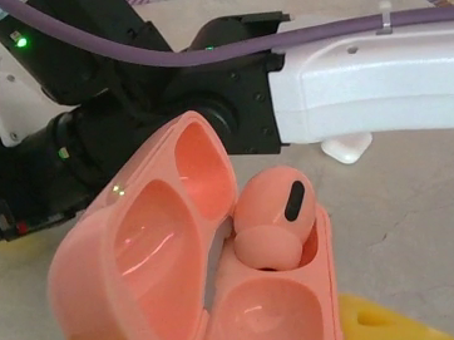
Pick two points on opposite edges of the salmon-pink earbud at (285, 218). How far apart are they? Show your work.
Real size ≈ 1.5 cm
Edge pixels: (233, 218), (314, 218)
Apparent size = 314 - 233 = 81 px
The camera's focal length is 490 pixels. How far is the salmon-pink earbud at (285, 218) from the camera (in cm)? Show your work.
Distance = focal length * real size / apparent size = 490 * 1.5 / 81 = 9.1 cm
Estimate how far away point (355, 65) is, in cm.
24.4
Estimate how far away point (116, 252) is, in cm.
6.5
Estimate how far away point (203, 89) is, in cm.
25.9
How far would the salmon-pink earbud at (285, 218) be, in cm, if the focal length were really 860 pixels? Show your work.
Distance = focal length * real size / apparent size = 860 * 1.5 / 81 = 15.9 cm
